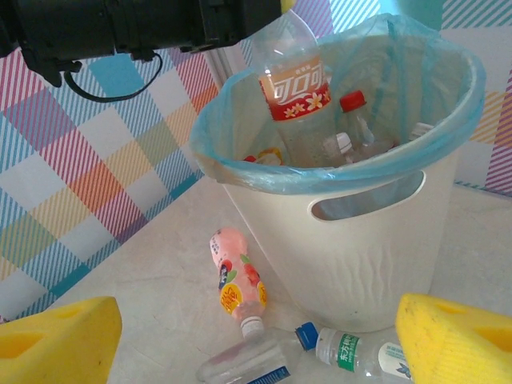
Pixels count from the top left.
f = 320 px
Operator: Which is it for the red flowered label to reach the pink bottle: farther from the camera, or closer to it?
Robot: farther
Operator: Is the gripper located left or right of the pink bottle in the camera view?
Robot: right
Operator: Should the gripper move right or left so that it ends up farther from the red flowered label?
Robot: left
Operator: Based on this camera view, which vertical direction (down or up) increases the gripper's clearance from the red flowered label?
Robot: down
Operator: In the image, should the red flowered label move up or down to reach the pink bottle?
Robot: down
